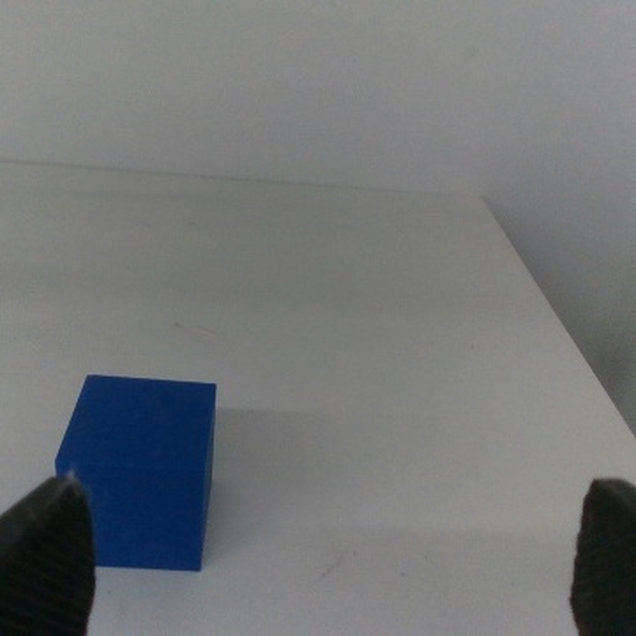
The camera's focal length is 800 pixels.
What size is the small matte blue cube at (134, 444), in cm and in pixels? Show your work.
Actual size ≈ 6.9 cm
Edge pixels: (126, 566), (139, 379)
Apparent size = √((139 − 126)² + (566 − 379)²) = 187 px
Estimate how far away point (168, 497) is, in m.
0.27
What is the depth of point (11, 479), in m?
0.33
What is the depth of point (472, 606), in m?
0.29
